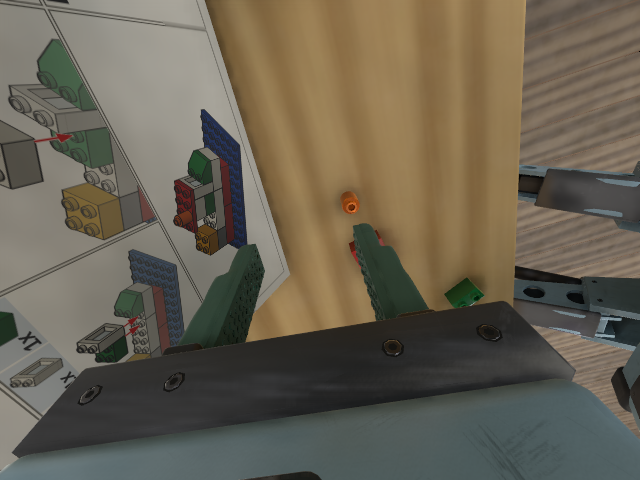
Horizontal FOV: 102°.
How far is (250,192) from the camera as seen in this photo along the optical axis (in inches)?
8.60

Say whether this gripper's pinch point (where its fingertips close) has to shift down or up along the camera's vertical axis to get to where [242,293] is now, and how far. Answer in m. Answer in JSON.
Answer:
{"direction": "down", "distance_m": 0.019}

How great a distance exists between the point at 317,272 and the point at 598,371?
2244 mm

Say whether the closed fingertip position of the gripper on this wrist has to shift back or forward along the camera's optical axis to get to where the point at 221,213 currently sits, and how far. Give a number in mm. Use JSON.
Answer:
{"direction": "forward", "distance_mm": 42}

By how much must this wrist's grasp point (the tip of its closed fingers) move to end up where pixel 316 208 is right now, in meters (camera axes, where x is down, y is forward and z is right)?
(-0.036, 0.095, 0.004)

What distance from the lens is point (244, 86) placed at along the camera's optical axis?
20.0 centimetres

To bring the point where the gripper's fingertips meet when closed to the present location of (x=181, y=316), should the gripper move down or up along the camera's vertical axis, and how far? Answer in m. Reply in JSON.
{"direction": "down", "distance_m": 0.046}

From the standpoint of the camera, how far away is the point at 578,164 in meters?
0.978

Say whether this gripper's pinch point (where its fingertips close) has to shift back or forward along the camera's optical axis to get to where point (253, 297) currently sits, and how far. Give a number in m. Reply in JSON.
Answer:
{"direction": "back", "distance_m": 0.024}

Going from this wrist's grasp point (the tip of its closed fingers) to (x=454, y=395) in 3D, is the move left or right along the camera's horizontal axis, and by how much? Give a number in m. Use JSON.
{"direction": "right", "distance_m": 0.032}

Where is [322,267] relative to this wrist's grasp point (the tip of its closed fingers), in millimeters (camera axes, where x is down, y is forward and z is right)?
(24, 126, 10)

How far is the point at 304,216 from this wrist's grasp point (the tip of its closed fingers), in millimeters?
103

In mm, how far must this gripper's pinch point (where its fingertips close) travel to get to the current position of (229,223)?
82

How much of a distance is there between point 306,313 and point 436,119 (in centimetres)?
23.9

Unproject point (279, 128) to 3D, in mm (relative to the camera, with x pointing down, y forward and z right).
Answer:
(-93, 214, -34)

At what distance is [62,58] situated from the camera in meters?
0.116

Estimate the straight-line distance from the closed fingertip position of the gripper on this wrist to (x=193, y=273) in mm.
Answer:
85

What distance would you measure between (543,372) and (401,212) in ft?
0.707

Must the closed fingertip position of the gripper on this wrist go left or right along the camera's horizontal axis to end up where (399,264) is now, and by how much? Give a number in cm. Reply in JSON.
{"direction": "right", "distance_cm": 4.0}

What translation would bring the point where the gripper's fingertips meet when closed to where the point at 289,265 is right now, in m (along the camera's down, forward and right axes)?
(0.022, 0.124, -0.025)
